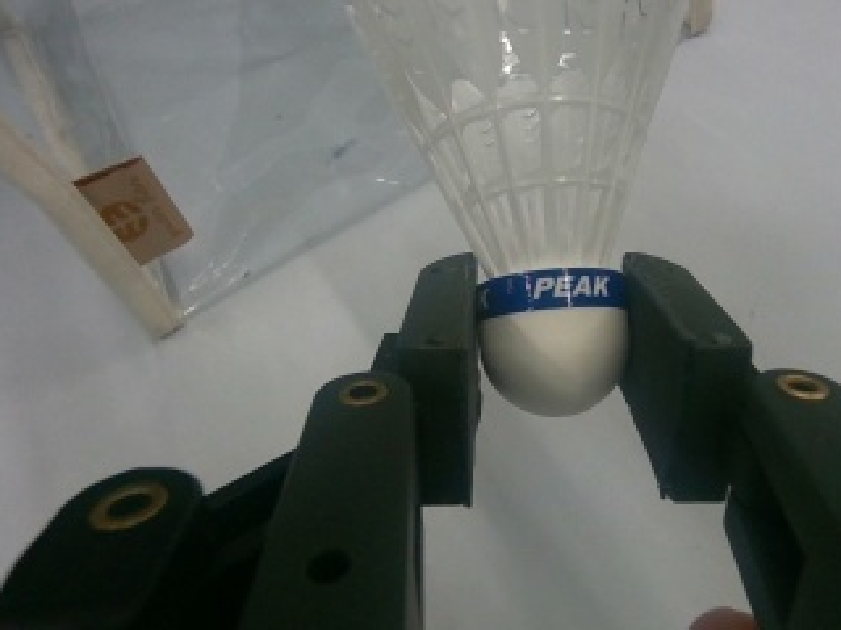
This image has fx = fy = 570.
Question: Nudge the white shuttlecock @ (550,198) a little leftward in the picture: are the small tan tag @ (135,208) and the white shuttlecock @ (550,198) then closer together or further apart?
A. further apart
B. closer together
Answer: B.

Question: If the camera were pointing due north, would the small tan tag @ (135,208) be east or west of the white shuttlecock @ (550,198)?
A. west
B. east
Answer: A.

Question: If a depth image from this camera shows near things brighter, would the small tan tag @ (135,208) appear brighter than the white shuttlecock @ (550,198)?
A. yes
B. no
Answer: B.

